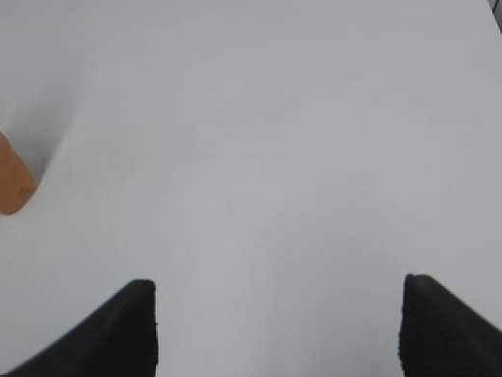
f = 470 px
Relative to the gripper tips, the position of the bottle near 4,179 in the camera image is higher.
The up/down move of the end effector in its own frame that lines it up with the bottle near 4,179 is 6.7 cm down.
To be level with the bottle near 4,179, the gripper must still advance 28.5 cm.
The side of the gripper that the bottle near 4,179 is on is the left.
